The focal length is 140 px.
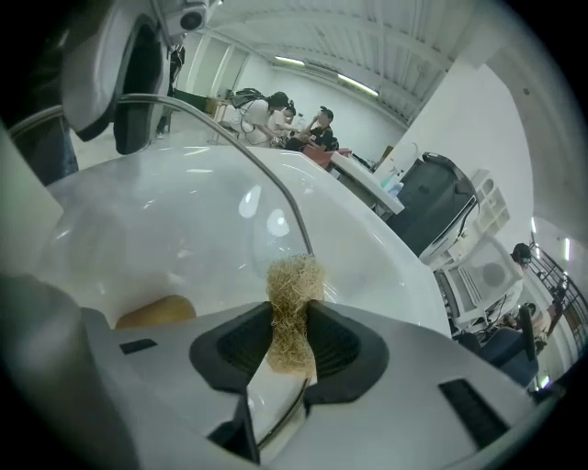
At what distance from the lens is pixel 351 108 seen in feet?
11.25

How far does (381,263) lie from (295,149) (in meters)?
2.49

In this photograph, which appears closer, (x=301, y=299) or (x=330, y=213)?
(x=301, y=299)

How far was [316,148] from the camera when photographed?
204.8 centimetres

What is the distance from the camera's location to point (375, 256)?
18.8cm

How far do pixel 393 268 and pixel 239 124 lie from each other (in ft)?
6.67

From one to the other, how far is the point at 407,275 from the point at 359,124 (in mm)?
5258

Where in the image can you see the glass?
(230, 216)

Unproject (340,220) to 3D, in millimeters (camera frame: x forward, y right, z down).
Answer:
(206, 76, -15)

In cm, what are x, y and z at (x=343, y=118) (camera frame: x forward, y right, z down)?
(370.5, 172.1, -370.0)

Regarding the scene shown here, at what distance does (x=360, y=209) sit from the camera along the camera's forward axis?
0.24m

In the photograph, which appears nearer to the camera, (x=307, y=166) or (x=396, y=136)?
(x=307, y=166)

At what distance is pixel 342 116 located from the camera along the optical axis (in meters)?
3.67

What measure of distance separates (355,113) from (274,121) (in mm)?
3737

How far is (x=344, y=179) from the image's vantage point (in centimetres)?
74.8

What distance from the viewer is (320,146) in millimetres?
2017

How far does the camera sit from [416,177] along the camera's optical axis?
94.2 centimetres

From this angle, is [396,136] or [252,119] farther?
[396,136]
